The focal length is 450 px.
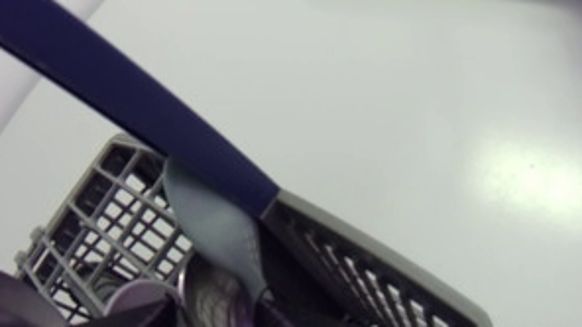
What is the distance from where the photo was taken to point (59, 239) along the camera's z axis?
0.488ft

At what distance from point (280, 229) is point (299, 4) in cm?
29.8

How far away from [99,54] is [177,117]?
0.83 inches

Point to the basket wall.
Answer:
(103, 225)

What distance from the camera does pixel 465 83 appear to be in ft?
0.856

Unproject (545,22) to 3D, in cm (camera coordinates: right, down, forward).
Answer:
(17.7, -9.6, 25.9)

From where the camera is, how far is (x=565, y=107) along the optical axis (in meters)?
0.223

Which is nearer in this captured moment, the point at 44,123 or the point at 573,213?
the point at 573,213

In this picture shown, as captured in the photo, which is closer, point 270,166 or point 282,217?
point 282,217

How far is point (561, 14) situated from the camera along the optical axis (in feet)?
0.841

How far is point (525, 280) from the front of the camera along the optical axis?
0.186 metres

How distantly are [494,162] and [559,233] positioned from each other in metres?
0.054

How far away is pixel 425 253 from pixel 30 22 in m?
0.202

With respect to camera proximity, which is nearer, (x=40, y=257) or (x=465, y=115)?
(x=40, y=257)

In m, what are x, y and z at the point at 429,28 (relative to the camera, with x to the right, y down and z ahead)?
(0.101, -0.095, 0.297)

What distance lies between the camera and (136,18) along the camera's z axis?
19.58 inches

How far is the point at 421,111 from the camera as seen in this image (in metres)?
0.262

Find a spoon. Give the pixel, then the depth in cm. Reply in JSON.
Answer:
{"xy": [217, 282], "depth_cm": 10.8}

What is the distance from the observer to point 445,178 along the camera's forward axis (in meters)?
0.233
